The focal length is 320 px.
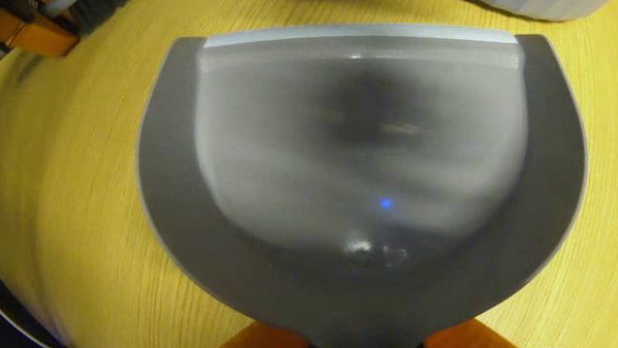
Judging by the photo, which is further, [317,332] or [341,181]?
[341,181]

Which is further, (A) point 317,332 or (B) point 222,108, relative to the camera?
(B) point 222,108

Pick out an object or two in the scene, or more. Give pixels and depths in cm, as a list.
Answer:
- grey dustpan (360, 158): 14.3 cm

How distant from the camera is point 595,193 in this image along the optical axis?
11.8 cm

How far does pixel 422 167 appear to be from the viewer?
0.137 metres

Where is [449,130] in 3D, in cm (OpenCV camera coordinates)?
(6.7, -2.3, 13.5)

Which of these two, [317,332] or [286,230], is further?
[286,230]

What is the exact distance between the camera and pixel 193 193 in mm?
143

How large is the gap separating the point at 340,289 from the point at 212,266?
0.055 meters

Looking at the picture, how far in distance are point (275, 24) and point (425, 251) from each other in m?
0.166

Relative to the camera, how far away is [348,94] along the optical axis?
0.146 m

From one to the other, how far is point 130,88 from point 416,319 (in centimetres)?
21.9

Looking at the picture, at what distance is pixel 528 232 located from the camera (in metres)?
0.104

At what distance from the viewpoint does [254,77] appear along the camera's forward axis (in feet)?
0.511

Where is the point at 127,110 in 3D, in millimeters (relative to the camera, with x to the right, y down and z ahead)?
(-122, -44, 175)

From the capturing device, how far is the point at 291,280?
0.131 m

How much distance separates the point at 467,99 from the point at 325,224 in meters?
0.098

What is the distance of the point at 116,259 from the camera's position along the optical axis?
6.29 inches
